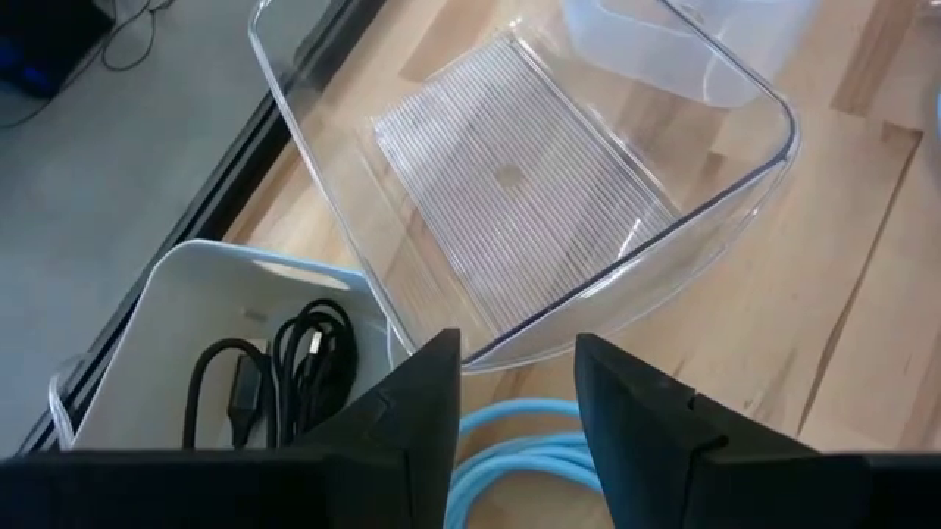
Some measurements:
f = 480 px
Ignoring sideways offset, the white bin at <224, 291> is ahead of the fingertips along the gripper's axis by 14.7 centimetres.
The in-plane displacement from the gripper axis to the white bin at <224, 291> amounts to 15.0 centimetres left and 4.7 centimetres down.
